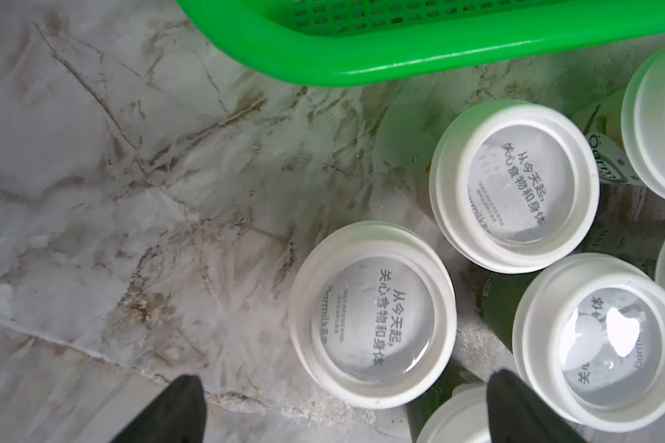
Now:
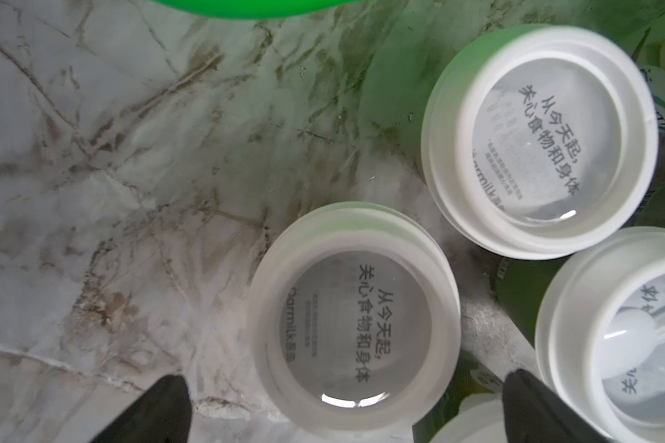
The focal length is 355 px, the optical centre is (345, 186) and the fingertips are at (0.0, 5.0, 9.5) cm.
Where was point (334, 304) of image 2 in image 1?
[359, 300]
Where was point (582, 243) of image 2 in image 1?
[547, 259]
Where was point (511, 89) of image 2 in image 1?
[496, 145]
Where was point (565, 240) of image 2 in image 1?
[535, 257]
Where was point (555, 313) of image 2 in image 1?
[527, 316]
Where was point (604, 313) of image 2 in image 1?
[562, 316]
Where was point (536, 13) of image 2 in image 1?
[516, 85]
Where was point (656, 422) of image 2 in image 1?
[604, 405]
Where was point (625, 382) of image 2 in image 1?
[581, 374]
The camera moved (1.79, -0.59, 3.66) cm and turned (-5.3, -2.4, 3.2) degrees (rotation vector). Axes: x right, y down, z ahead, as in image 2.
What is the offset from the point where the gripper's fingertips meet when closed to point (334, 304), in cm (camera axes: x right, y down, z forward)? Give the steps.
Same point in image 1: (359, 300)
Lens distortion: small
Without the rotation = (359, 300) rotated by (5.3, 2.4, -3.2) degrees = (379, 264)
Parallax in x = 379 - 334 = 45 px
Pixels from centre = 379 - 345 = 34 px
Depth = (focal length · move right - pixels from centre · move ahead) / parallax = (355 · 1.79 - 34 · 3.66) / 45 = (635.45 - 124.44) / 45 = 511.01 / 45 = 11.4 cm
Right of the camera ≈ -0.3 cm
Down from the camera ≈ 3.5 cm
From the fingertips = (right, down, depth) - fingertips = (-0.3, 3.5, 11.4) - (0.0, 5.0, 9.5) = (-0.3, -1.5, 1.9) cm
Between the fingers? no
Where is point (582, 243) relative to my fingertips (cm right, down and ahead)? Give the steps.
Same point in image 1: (547, 259)
Lens distortion: small, but non-square pixels can throw off triangulation
Depth ≈ 10.9 cm
Right of the camera ≈ 7.3 cm
Down from the camera ≈ 1.6 cm
From the fingertips = (right, down, depth) - fingertips = (7.3, 1.6, 10.9) - (0.0, 5.0, 9.5) = (7.3, -3.4, 1.4) cm
Between the fingers? no
